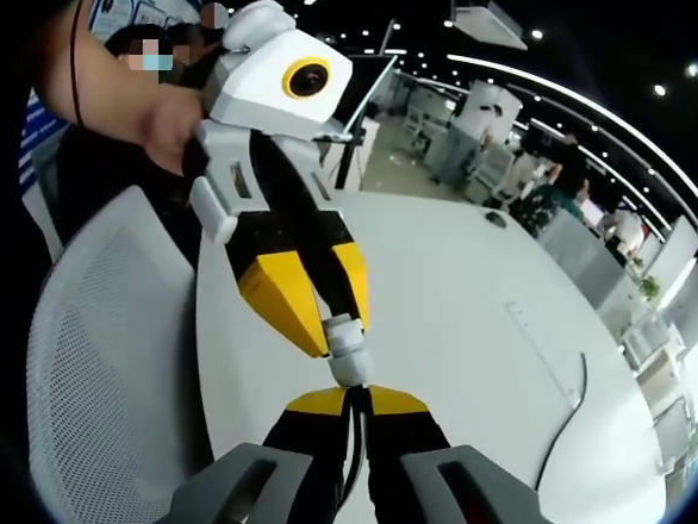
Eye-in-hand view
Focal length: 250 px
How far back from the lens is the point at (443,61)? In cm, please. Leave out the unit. 375.0
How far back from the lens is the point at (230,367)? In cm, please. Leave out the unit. 24.6
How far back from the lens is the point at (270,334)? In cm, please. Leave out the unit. 29.6
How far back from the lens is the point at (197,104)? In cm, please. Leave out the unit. 10.8
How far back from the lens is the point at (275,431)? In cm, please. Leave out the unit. 6.4
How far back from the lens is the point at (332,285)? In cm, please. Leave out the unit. 12.4
